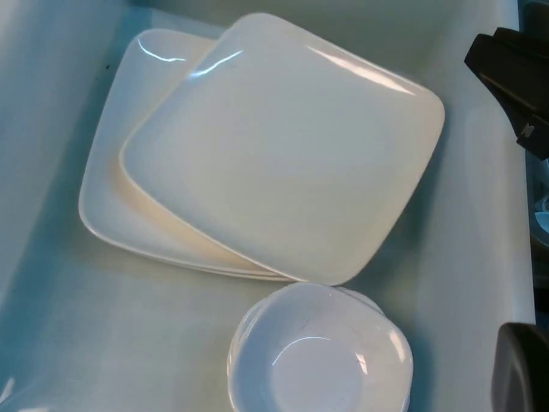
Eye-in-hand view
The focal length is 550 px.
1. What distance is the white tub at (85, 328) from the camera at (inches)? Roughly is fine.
17 inches
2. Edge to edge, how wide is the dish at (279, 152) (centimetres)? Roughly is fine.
24 centimetres
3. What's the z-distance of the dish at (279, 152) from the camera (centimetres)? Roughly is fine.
51 centimetres
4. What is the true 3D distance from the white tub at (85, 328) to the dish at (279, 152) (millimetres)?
223 millimetres
